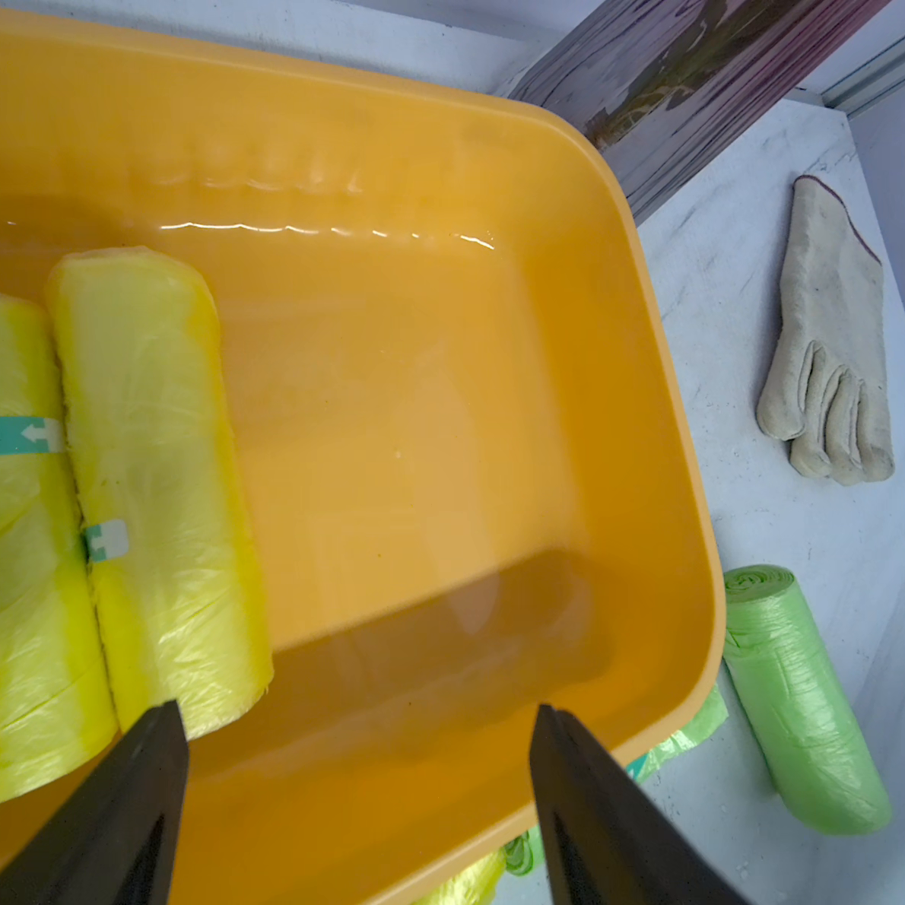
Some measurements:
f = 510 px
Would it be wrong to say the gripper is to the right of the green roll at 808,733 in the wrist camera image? Yes.
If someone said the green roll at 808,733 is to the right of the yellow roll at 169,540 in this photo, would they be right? Yes.
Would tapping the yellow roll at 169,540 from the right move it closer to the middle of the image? No.
